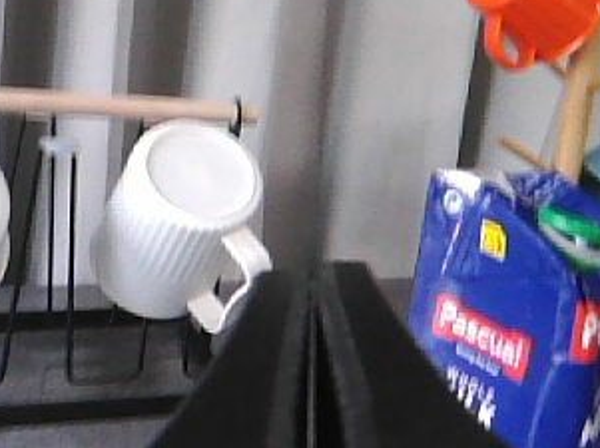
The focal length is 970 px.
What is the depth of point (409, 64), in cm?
80.8
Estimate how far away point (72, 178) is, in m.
0.649
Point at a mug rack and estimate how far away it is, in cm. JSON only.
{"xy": [52, 351], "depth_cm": 61.5}
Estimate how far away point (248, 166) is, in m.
0.543
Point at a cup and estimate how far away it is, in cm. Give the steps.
Position in the image: (184, 200)
Endpoints: (152, 317), (232, 137)
Span in the image = √((232 - 152)² + (317 - 137)²) = 197 px
Real span ≈ 11.5 cm
Distance = focal length · real span / span in the image = 970 · 11.5 / 197 = 56.6 cm
